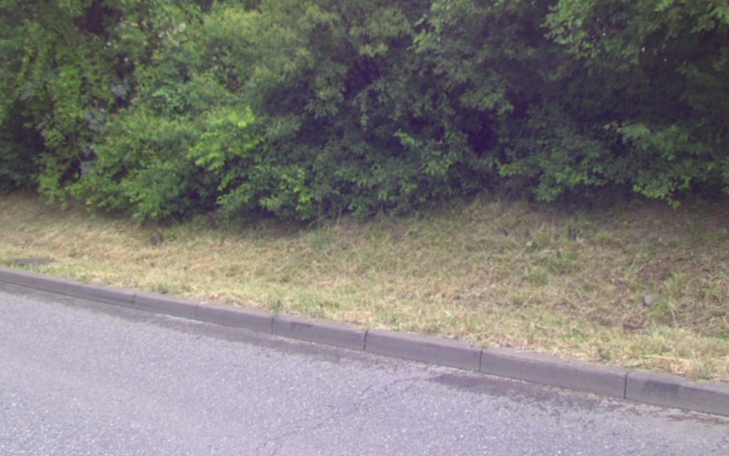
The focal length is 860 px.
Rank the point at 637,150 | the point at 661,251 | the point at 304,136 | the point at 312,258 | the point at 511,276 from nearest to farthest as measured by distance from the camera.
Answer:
1. the point at 661,251
2. the point at 511,276
3. the point at 637,150
4. the point at 312,258
5. the point at 304,136

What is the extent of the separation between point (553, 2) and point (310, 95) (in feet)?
12.3

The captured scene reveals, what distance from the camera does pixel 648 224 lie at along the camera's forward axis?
7.67 m

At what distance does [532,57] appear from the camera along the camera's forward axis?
8.07 m

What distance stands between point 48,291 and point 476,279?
470 centimetres

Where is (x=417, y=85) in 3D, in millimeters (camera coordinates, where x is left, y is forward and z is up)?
(-560, 8957, 1460)

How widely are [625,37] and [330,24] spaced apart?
10.1ft

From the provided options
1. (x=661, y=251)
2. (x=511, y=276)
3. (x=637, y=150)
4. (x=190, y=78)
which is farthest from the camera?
(x=190, y=78)

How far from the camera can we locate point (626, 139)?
8.44m

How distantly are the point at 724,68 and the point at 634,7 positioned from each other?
96 centimetres

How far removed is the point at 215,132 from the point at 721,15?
21.1 feet

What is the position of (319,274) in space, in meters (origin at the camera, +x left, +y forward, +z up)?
(0.47, 9.00, -0.46)

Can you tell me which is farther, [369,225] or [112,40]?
[112,40]

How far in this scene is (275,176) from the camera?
10931mm

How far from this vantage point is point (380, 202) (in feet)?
31.4

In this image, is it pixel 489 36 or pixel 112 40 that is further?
pixel 112 40

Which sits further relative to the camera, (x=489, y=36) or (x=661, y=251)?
(x=489, y=36)

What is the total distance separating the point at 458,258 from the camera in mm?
8329

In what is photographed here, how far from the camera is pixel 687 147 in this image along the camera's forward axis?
24.0ft

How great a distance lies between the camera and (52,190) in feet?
44.2

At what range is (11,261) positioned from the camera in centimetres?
1129

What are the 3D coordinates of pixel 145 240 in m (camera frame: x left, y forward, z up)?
(2.99, 11.69, -0.16)

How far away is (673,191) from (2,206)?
13.0 m
